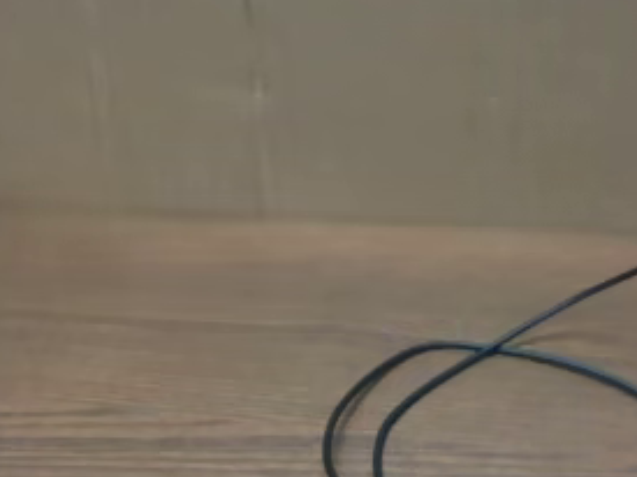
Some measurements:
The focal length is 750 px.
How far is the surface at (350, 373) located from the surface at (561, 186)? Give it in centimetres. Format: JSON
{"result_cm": 25.8}
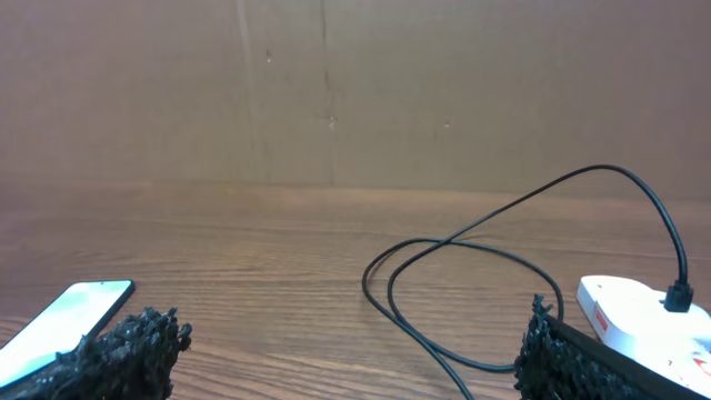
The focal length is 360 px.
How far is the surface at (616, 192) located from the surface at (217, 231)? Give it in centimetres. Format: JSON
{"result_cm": 62.2}
